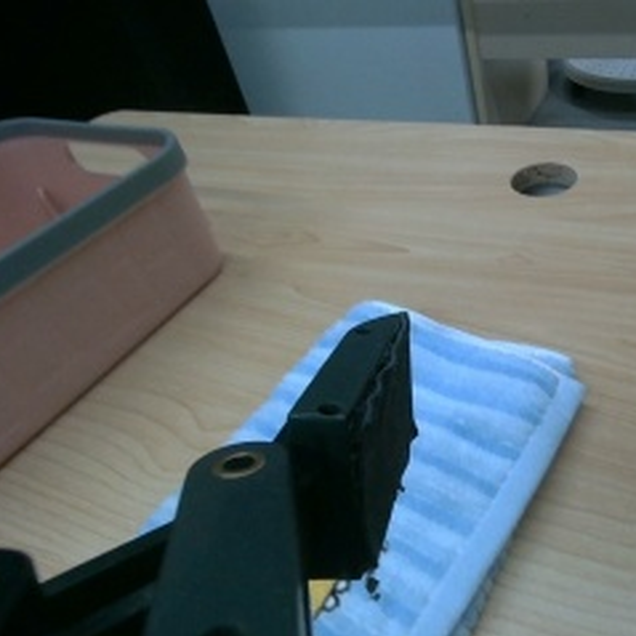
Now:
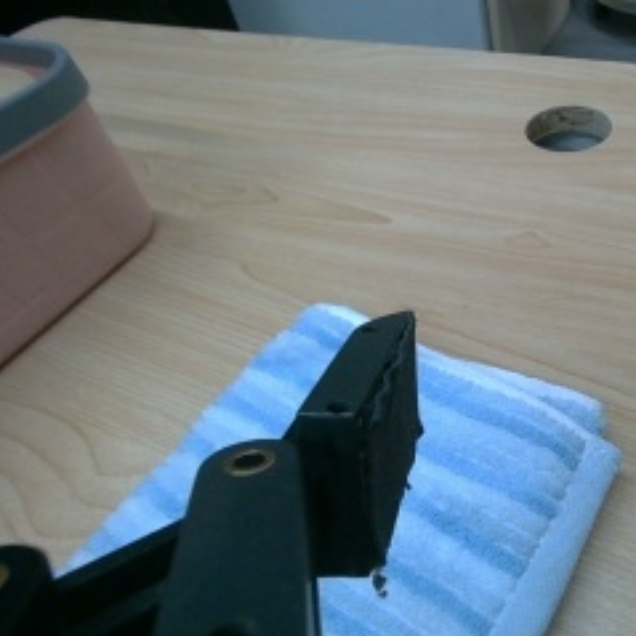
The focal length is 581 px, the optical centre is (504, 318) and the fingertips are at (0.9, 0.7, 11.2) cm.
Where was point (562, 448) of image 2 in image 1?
[543, 382]
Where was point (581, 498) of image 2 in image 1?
[558, 414]
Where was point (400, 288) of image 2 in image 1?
[419, 296]
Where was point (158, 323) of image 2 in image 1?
[233, 329]
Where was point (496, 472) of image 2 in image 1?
[497, 399]
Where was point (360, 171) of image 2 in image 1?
[382, 217]
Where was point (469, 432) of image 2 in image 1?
[478, 376]
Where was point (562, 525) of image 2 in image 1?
[546, 427]
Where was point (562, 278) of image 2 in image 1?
[542, 283]
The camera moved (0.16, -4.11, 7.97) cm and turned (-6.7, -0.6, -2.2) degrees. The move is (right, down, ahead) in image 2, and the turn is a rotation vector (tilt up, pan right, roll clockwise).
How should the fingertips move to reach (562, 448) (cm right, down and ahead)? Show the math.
Match in image 1: (543, 382)
Lens distortion: small
Without the rotation = (543, 382) rotated by (6.7, 0.6, 2.2) degrees = (548, 315)
Disparity in y = 315 − 448 = -133 px
Pixels from centre = 315 − 318 = -3 px
Depth = (focal length × move down − pixels from centre × move ahead) / disparity = (581 × (-4.11) − (-3) × 7.97) / (-133) = (-2387.91 − (-23.91)) / (-133) = -2364 / (-133) = 17.8 cm
Right of the camera = (x − centre x) × depth / focal length = (562 − 504) × 17.8 / 581 = 1.8 cm
Down from the camera = (y − centre y) × depth / focal length = (448 − 318) × 17.8 / 581 = 4.0 cm
From the fingertips = (right, down, depth) − fingertips = (1.8, 4.0, 17.8) − (0.9, 0.7, 11.2) = (0.9, 3.3, 6.6) cm
Would closing now pinch that exact spot? no
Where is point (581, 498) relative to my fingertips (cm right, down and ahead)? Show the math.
Match in image 1: (558, 414)
Lens distortion: small
Without the rotation = (558, 414) rotated by (6.7, 0.6, 2.2) degrees = (561, 347)
Disparity in y = 347 − 498 = -151 px
Pixels from centre = 347 − 318 = 29 px
Depth = (focal length × move down − pixels from centre × move ahead) / disparity = (581 × (-4.11) − 29 × 7.97) / (-151) = (-2387.91 − 231.13) / (-151) = -2619.04 / (-151) = 17.3 cm
Right of the camera = (x − centre x) × depth / focal length = (581 − 504) × 17.3 / 581 = 2.3 cm
Down from the camera = (y − centre y) × depth / focal length = (498 − 318) × 17.3 / 581 = 5.4 cm
From the fingertips = (right, down, depth) − fingertips = (2.3, 5.4, 17.3) − (0.9, 0.7, 11.2) = (1.4, 4.7, 6.1) cm
Would closing now pinch that exact spot? no
